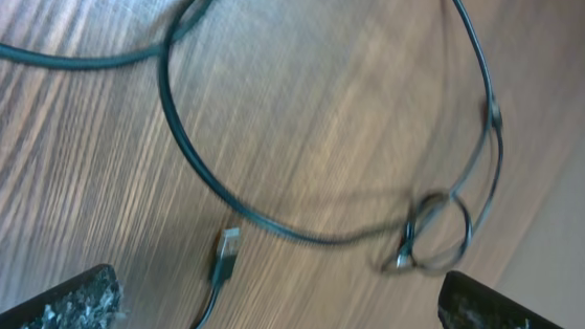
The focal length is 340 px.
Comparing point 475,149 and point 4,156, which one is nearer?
point 4,156

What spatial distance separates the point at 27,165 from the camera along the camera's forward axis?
126 mm

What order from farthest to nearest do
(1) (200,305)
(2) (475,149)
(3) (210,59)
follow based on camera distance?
(2) (475,149) → (1) (200,305) → (3) (210,59)

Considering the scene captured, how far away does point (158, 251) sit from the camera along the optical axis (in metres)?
0.167

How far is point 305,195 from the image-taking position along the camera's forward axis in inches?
8.22

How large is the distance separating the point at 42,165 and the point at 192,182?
61 millimetres

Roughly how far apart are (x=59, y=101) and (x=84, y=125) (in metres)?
0.012

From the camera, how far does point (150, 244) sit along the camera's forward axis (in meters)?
0.163

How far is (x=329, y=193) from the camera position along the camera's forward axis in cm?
22.0

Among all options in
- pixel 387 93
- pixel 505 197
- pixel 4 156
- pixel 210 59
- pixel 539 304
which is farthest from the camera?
pixel 539 304

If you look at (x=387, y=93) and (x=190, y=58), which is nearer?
(x=190, y=58)

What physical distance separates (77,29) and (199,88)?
1.97 inches

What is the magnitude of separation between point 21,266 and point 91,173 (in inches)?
1.88

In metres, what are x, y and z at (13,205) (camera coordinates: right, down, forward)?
(-0.108, 0.016, 0.127)

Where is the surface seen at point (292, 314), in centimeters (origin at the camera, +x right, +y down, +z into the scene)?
(0.0, 10.7, 24.0)

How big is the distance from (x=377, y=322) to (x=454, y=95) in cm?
20.7

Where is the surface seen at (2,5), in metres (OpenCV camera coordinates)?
(-0.095, -0.052, 0.108)

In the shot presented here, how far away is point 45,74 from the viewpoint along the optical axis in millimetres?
120

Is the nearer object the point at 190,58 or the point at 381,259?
the point at 190,58

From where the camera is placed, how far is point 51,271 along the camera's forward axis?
0.142 metres

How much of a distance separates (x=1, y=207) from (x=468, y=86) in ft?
0.970

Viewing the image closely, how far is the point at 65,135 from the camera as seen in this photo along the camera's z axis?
0.130 m

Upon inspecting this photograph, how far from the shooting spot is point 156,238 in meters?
0.164
